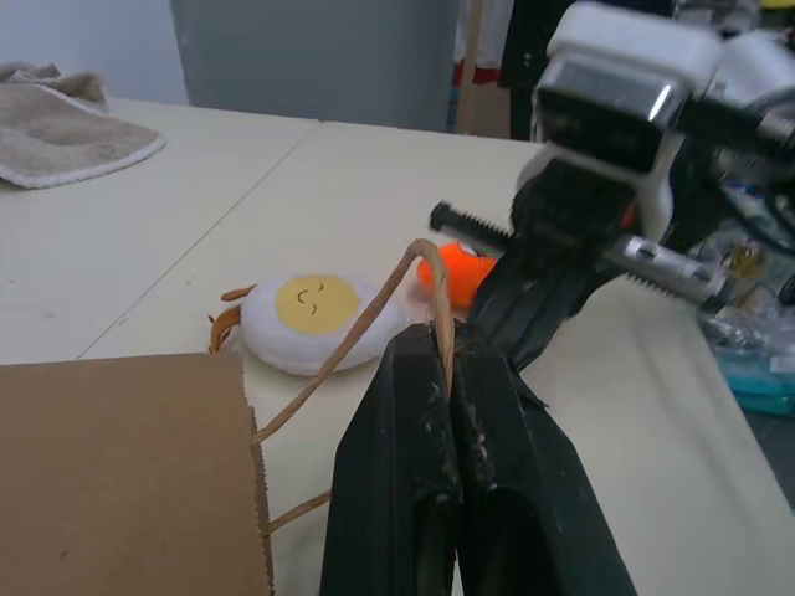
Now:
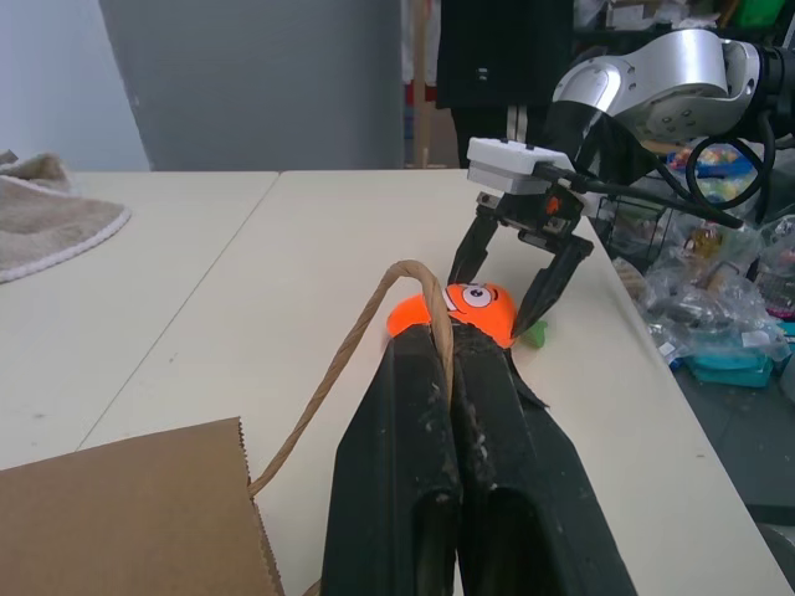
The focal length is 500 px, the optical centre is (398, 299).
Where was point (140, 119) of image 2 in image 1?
[187, 57]
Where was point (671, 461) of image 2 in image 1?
[704, 452]
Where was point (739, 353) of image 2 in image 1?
[764, 377]
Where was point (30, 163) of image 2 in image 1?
[71, 79]
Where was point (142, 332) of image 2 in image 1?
[161, 252]
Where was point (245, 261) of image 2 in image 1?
[275, 199]
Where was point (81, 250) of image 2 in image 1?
[111, 169]
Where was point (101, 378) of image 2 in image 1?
[114, 289]
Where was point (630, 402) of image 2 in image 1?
[665, 387]
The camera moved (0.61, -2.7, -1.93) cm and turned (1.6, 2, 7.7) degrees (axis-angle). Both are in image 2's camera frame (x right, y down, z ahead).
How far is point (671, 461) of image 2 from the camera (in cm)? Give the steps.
Same point in image 1: (704, 452)
Lens distortion: small
With the camera's turn undone = (704, 452) rotated by (-1.6, -2, -7.7) degrees = (701, 423)
Disparity in y = 423 - 461 = -38 px
Pixels from centre = 423 - 299 = 124 px
Depth = (focal length · move down - pixels from centre · move ahead) / disparity = (500 · (-2.7) - 124 · (-1.93)) / (-38) = (-1350 - (-239.32)) / (-38) = -1110.68 / (-38) = 29.2 cm
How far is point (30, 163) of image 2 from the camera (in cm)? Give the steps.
Same point in image 1: (71, 79)
Lens distortion: small
With the camera's turn undone = (71, 79) rotated by (-1.6, -2, -7.7) degrees = (23, 138)
Disparity in y = 138 - 163 = -25 px
Pixels from centre = 138 - 299 = -161 px
Depth = (focal length · move down - pixels from centre · move ahead) / disparity = (500 · (-2.7) - (-161) · (-1.93)) / (-25) = (-1350 - 310.73) / (-25) = -1660.73 / (-25) = 66.4 cm
